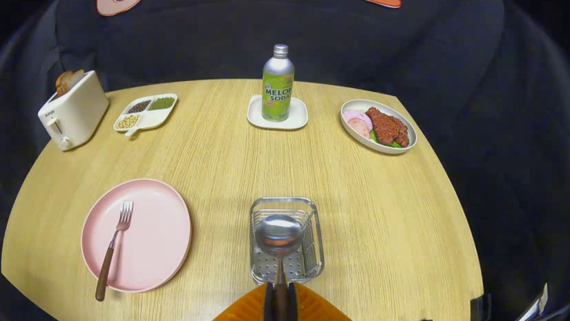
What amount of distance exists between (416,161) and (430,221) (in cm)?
17.3

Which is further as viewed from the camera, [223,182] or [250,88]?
[250,88]

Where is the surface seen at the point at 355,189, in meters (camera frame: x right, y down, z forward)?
(0.126, 0.057, 0.387)

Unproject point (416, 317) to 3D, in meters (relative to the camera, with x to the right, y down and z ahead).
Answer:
(0.209, 0.264, 0.219)

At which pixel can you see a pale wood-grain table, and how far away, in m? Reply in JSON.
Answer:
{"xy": [221, 164], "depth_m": 0.400}

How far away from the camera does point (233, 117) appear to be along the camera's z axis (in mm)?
501

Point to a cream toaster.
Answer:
[71,111]

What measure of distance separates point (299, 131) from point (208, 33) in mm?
463

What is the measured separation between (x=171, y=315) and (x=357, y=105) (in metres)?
0.628

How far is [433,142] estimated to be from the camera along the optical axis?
2.622 ft

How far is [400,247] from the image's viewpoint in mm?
311

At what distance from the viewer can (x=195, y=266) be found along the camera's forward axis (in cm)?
26.4

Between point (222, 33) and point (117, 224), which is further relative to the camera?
point (222, 33)

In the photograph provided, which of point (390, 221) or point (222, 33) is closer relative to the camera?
point (390, 221)

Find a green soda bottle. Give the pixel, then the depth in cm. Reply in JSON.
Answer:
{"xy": [278, 84], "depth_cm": 40.8}

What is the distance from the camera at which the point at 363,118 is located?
51.4cm

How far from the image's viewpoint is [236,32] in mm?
562

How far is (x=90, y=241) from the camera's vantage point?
0.794 feet

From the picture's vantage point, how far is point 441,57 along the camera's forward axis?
0.551 metres

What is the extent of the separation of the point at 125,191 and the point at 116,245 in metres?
0.108
